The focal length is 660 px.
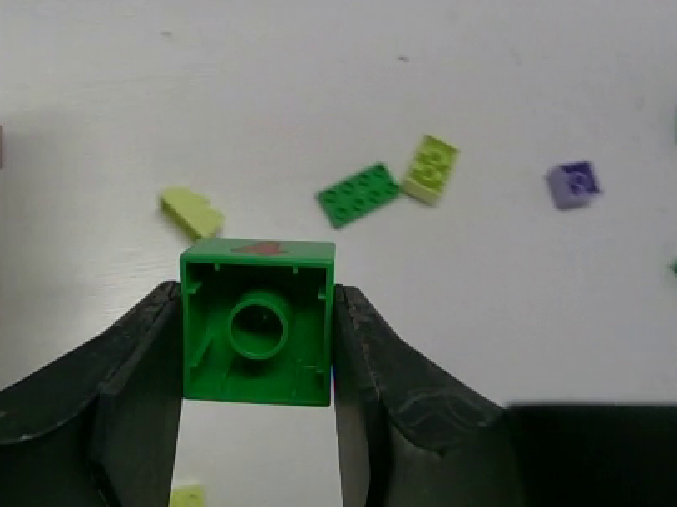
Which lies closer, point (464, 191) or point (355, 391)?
point (355, 391)

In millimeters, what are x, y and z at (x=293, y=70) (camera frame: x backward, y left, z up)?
(-553, 39, 157)

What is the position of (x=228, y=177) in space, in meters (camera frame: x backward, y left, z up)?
(-0.512, 0.088, 0.061)

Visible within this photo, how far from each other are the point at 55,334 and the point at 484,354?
0.322 m

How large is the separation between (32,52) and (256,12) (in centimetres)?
19.2

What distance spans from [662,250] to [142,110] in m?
0.460

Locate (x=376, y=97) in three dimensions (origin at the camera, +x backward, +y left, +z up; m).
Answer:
(-0.566, -0.032, 0.136)

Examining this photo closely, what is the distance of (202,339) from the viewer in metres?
0.142

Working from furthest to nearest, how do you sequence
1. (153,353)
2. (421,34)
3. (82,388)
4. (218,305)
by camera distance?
(421,34) > (218,305) > (153,353) > (82,388)

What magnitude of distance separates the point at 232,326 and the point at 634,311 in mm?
509

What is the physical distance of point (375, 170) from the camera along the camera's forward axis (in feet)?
1.747

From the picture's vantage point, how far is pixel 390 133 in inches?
21.99

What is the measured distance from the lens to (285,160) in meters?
0.528

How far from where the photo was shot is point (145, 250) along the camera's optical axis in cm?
48.0

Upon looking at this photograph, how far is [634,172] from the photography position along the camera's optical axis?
1.995ft

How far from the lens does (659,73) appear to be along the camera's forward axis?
65.1 cm

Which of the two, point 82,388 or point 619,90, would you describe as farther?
point 619,90

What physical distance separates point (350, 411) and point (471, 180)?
47.9 cm

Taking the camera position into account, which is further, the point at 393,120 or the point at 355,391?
the point at 393,120

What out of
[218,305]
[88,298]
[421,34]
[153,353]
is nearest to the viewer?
[153,353]

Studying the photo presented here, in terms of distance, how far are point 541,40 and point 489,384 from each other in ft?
1.086

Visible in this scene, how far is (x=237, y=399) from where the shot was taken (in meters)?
0.140

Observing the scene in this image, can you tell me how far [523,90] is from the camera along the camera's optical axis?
23.84 inches
